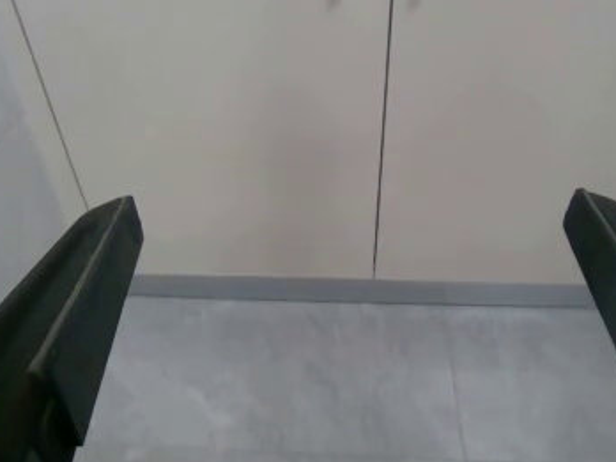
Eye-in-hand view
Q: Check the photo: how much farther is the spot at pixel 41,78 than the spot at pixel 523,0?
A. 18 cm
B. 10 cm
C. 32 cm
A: B. 10 cm
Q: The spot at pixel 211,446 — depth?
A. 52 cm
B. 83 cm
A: B. 83 cm
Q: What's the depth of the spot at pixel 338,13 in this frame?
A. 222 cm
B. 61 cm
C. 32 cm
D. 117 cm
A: B. 61 cm
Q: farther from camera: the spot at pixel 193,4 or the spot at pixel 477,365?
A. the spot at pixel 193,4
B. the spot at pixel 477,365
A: B. the spot at pixel 477,365
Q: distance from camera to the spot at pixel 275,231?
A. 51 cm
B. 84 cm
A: B. 84 cm
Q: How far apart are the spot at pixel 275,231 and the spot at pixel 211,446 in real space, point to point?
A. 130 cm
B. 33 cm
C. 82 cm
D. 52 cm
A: B. 33 cm
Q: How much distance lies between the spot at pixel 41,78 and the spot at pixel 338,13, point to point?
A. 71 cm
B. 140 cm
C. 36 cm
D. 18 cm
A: C. 36 cm
